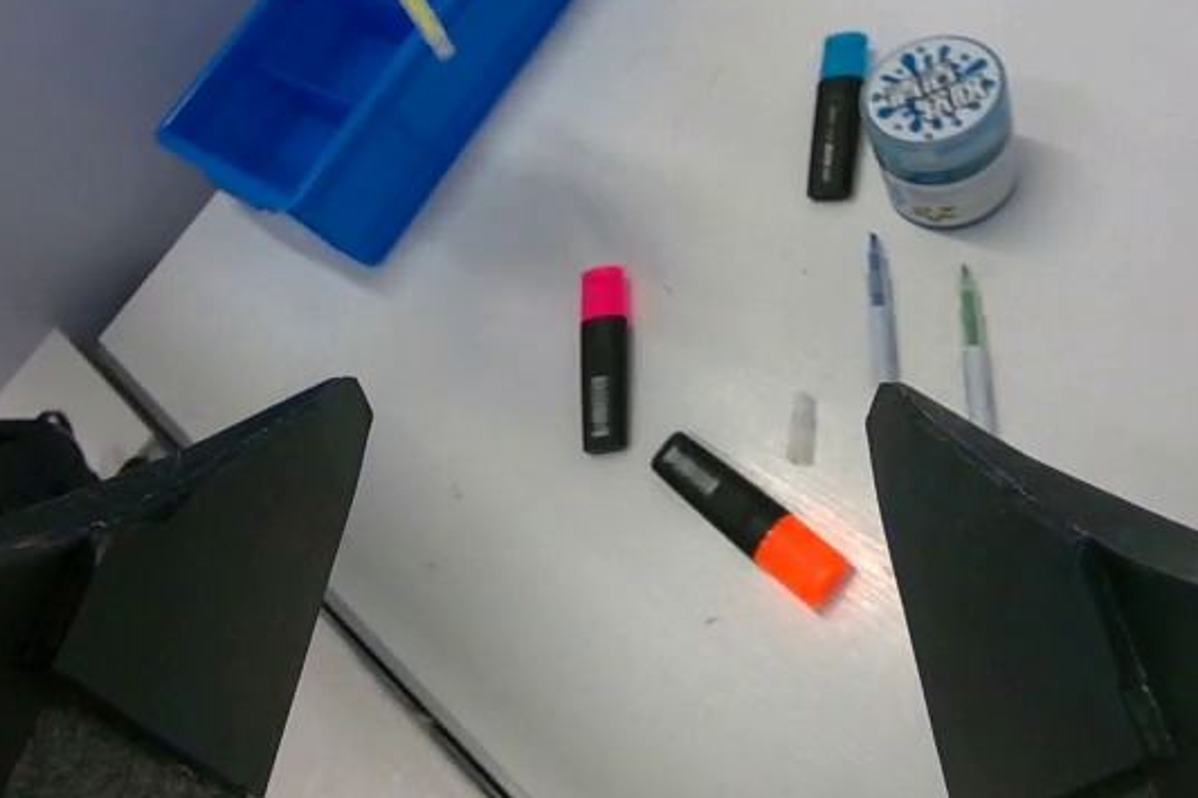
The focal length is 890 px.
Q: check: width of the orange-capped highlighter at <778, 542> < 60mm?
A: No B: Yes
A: B: Yes
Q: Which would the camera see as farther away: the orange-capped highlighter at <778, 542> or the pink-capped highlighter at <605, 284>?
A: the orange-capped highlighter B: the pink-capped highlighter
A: B: the pink-capped highlighter
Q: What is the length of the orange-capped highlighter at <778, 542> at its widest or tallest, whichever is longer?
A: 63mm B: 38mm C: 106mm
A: C: 106mm
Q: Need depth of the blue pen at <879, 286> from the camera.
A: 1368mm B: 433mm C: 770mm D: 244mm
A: B: 433mm
